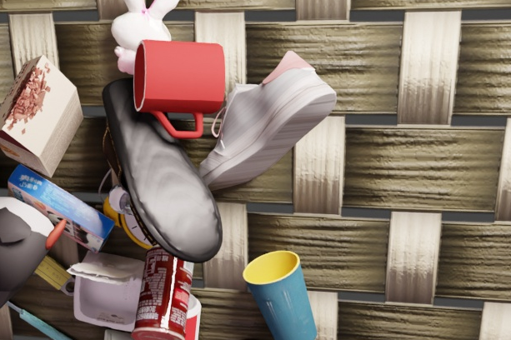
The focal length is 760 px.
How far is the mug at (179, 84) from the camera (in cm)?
92.8
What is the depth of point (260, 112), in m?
0.902
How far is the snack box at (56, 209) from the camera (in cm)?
106.0
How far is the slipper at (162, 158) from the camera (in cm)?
95.8
